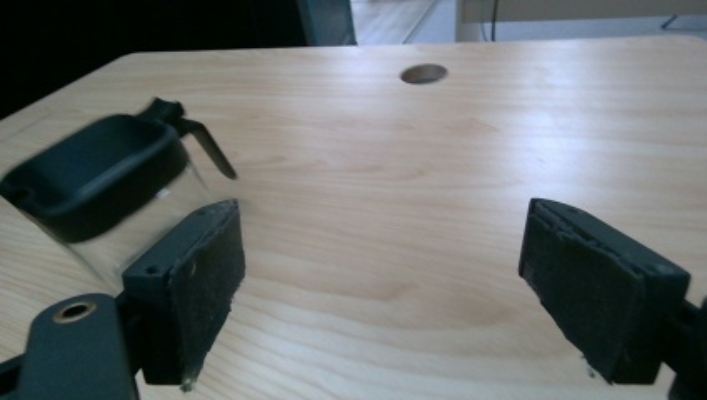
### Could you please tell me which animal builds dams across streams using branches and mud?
Beavers build dams across streams using branches and mud.

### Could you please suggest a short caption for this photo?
Open gripper above a wooden table

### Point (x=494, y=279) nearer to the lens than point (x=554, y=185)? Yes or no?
Yes.

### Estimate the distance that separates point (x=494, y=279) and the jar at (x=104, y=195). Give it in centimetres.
20.0

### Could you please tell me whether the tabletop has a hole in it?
Yes, it does.

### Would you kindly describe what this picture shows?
Two dark gripper fingers are spread apart over a light wood-grain tabletop, with a clear container with a black top on the left and a round hole near the far edge.

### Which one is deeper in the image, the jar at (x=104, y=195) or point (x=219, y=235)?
jar at (x=104, y=195)

